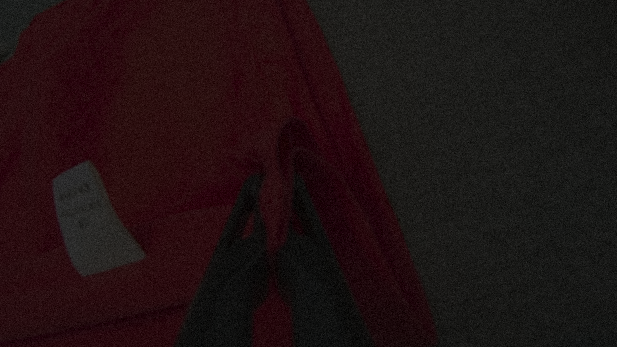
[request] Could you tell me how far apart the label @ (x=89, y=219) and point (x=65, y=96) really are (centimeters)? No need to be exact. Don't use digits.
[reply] nine centimetres
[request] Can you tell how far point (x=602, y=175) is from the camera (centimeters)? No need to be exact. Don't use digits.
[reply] eleven centimetres
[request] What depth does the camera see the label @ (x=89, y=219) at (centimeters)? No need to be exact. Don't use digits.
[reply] eleven centimetres
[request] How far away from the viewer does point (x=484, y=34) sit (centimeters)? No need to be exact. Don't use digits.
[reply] thirteen centimetres
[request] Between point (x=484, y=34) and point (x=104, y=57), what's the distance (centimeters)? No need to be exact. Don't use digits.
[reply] sixteen centimetres
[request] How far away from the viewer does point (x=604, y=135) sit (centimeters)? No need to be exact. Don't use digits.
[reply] eleven centimetres
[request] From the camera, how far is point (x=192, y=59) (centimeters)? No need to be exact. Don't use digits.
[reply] sixteen centimetres
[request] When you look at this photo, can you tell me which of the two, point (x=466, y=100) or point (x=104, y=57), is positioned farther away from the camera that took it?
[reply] point (x=104, y=57)
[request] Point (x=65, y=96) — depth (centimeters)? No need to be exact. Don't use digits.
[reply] seventeen centimetres
